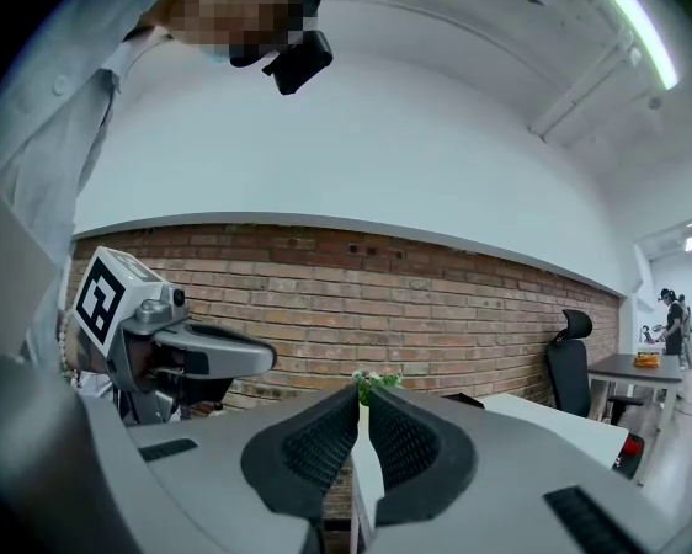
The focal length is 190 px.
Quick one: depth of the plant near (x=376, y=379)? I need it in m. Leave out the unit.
0.515
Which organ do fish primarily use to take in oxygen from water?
Fish primarily use their gills to take in oxygen from water.
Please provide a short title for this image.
Gripper View of a Brick-Walled Room
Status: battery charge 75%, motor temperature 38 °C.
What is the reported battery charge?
The reported battery charge is 75%.
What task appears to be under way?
Possibly handling a small potted plant
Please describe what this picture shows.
A wide-angle view past a pair of dark gripper jaws shows a room with a brick and white wall, a second gripper bearing a square black-and-white marker, a small plant, tables and an office chair.
